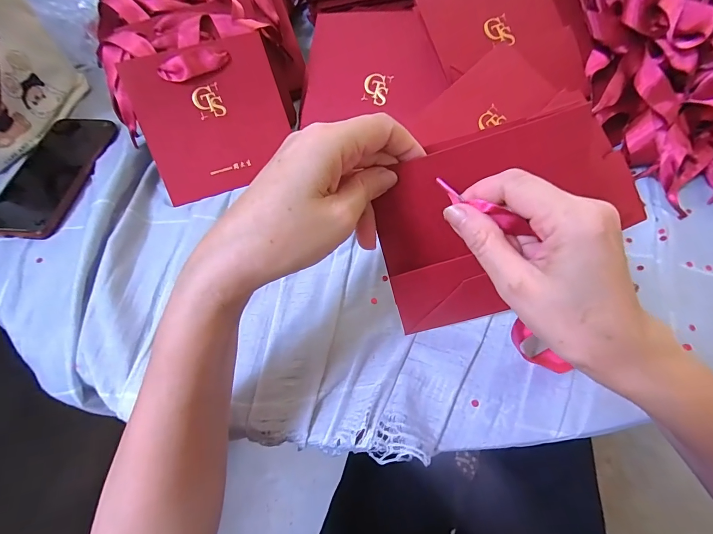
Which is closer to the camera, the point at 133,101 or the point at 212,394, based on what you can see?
the point at 212,394

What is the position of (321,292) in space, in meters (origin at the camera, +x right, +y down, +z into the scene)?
(-0.031, 0.023, 0.302)

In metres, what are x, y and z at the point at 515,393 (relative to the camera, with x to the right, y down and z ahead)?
(0.118, 0.094, 0.257)

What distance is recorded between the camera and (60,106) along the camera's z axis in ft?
1.398

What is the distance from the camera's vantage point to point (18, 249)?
1.095 feet

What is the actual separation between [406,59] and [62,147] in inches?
17.31

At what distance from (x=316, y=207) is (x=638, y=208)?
1.079 feet

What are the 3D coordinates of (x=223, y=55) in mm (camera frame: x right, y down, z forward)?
(-131, -208, 340)

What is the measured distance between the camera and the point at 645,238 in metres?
0.314

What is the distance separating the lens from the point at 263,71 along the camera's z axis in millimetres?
354

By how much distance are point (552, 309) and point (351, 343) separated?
0.156m

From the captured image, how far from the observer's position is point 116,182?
33.9 centimetres

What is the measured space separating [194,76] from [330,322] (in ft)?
0.897

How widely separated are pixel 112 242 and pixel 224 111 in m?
0.167

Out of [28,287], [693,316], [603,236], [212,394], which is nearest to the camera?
[603,236]

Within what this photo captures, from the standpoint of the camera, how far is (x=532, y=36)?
33.2 cm

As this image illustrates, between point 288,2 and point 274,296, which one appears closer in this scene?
point 274,296

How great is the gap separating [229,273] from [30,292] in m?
0.283

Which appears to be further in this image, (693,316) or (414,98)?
(414,98)

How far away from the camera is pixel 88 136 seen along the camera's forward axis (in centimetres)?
46.8

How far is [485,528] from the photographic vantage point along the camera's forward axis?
346 mm

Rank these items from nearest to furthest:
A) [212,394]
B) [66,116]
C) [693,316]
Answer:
[212,394] → [693,316] → [66,116]

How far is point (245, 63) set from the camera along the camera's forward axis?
0.348 meters
